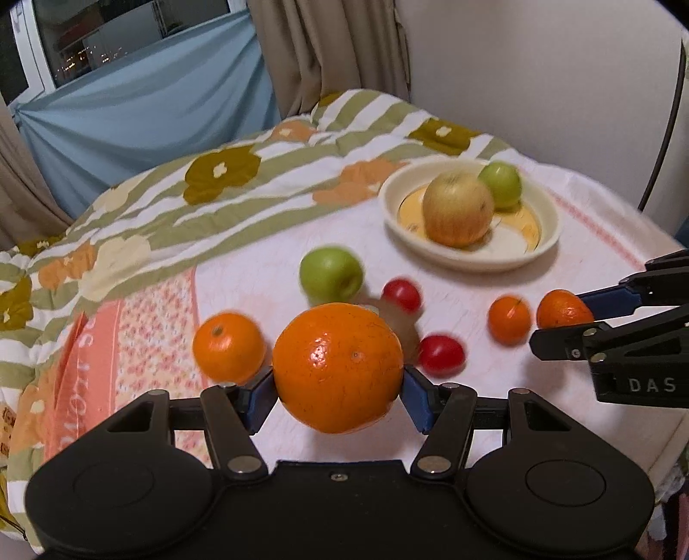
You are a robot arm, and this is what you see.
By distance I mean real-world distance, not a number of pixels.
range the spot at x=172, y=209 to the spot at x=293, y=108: 0.710 m.
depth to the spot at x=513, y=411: 0.082 m.
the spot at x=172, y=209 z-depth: 0.824 m.
